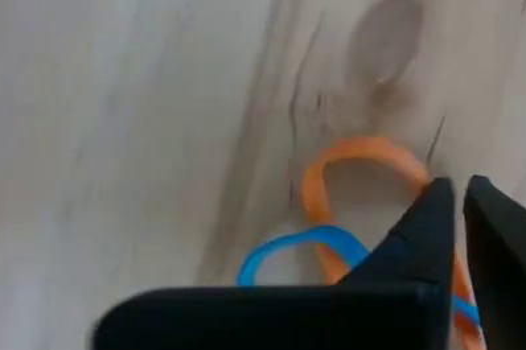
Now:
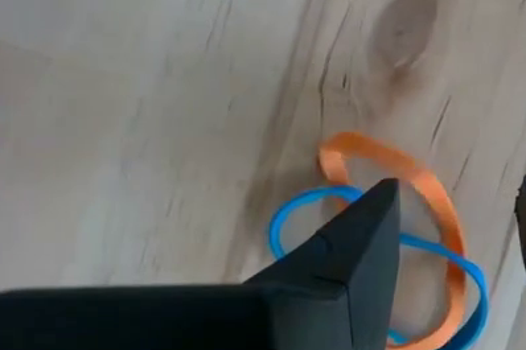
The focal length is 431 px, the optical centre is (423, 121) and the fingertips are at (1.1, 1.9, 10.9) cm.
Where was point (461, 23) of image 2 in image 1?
[454, 27]
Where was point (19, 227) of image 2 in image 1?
out of view
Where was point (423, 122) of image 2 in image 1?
[415, 142]
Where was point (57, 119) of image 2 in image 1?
out of view
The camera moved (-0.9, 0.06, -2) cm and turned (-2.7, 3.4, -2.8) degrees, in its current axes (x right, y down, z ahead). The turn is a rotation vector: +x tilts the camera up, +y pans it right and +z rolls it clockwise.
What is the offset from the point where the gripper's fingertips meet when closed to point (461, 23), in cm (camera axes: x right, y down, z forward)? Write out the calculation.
Match in image 1: (454, 27)
Lens distortion: small
With the camera's turn undone = (454, 27) rotated by (2.7, -3.4, 2.8) degrees = (434, 7)
Parallax in x = 434 - 461 = -27 px
Pixels from centre = 434 - 423 = 11 px
Depth = (focal length * move right - pixels from centre * move ahead) / parallax = (431 * (-0.9) - 11 * (-2)) / (-27) = (-387.9 - (-22)) / (-27) = -365.9 / (-27) = 13.6 cm
Right of the camera = (x - centre x) * depth / focal length = (461 - 423) * 13.6 / 431 = 1.2 cm
Down from the camera = (y - centre y) * depth / focal length = (23 - 121) * 13.6 / 431 = -3.1 cm
From the fingertips = (right, down, depth) - fingertips = (1.2, -3.1, 13.6) - (1.1, 1.9, 10.9) = (0.1, -5.0, 2.7) cm
Between the fingers? no
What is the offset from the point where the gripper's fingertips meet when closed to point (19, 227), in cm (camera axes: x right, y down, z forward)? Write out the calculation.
Match in image 1: out of view, so can't triangulate
Estimated depth ≈ 10.9 cm
Right of the camera ≈ -10.4 cm
Down from the camera ≈ 2.7 cm
From the fingertips = (right, down, depth) - fingertips = (-10.4, 2.7, 10.9) - (1.1, 1.9, 10.9) = (-11.5, 0.8, 0.0) cm
Between the fingers? no
